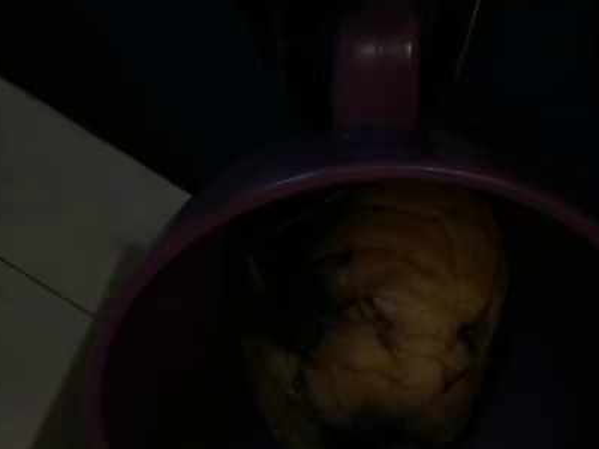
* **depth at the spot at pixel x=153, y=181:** 0.594 m
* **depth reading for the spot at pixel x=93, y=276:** 0.613 m
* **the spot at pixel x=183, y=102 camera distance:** 0.583 m
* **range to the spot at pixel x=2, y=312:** 0.619 m
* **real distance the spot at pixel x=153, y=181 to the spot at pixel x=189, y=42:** 0.143 m
